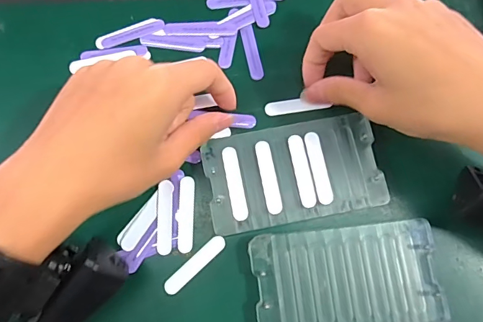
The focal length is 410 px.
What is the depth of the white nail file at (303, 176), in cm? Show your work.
Opposite edges: (294, 135), (310, 208)
Physical size ≈ 5.2 cm
Apparent size = √((310 - 294)² + (208 - 135)²) = 75 px
Depth = focal length · physical size / apparent size = 410 · 5.2 / 75 = 28.4 cm
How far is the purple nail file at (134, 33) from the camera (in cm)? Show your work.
Opposite edges: (96, 46), (163, 21)
Physical size ≈ 5.7 cm
Apparent size = √((163 - 96)² + (46 - 21)²) = 72 px
Depth = focal length · physical size / apparent size = 410 · 5.7 / 72 = 32.5 cm
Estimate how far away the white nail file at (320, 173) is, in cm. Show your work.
Opposite edges: (309, 132), (327, 205)
Physical size ≈ 5.2 cm
Apparent size = √((327 - 309)² + (205 - 132)²) = 75 px
Depth = focal length · physical size / apparent size = 410 · 5.2 / 75 = 28.4 cm
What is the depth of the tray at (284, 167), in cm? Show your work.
Opposite edges: (209, 210), (384, 175)
Physical size ≈ 12.7 cm
Apparent size = √((384 - 209)² + (210 - 175)²) = 178 px
Depth = focal length · physical size / apparent size = 410 · 12.7 / 178 = 29.3 cm
